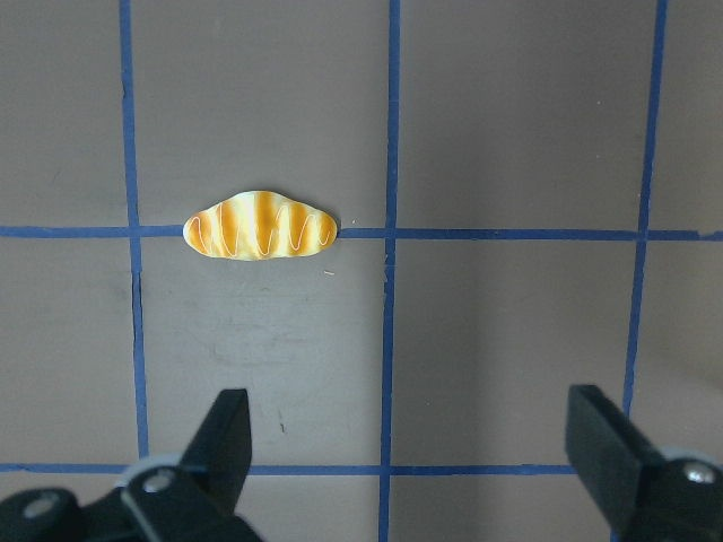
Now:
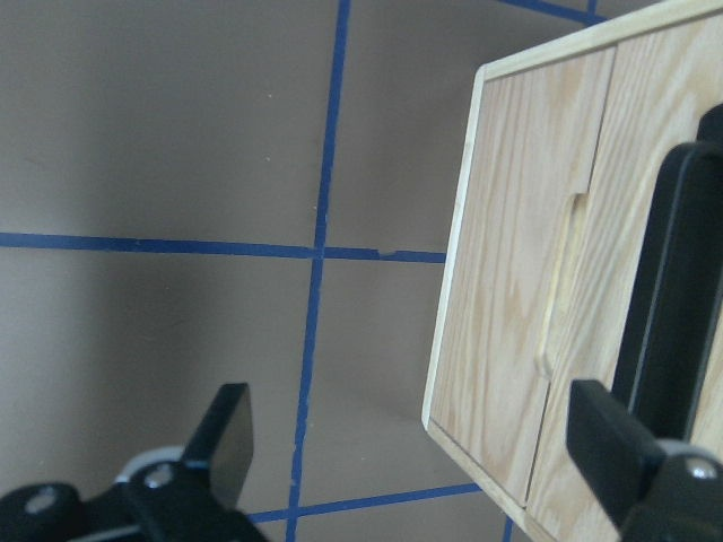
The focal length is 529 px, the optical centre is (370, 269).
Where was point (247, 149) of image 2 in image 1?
[580, 151]
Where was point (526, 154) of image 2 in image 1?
out of view
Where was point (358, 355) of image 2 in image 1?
[680, 329]
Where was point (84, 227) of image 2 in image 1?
[457, 224]
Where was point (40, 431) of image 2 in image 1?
[424, 384]
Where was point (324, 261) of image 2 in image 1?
[648, 243]
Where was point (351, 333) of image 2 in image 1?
[674, 309]
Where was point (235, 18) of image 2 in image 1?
[569, 44]
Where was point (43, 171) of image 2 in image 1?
[430, 183]
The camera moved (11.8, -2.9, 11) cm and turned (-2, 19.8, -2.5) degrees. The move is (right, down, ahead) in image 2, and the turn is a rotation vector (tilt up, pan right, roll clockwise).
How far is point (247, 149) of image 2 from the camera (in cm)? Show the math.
Same point in image 1: (580, 151)
Lens distortion: small
With the camera's turn undone = (580, 151) rotated by (2, -19.8, 2.5) degrees = (393, 145)
Shift in x = 393 - 247 = 146 px
Pixels from centre = 393 - 370 = 23 px
Depth = (focal length * move right - pixels from centre * move ahead) / shift = (529 * 11.8 - 23 * 11) / 146 = (6242.2 - 253) / 146 = 5989.2 / 146 = 41.0 cm
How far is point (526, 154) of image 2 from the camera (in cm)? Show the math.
Same point in image 1: out of view, so can't triangulate
Depth ~ 38.6 cm
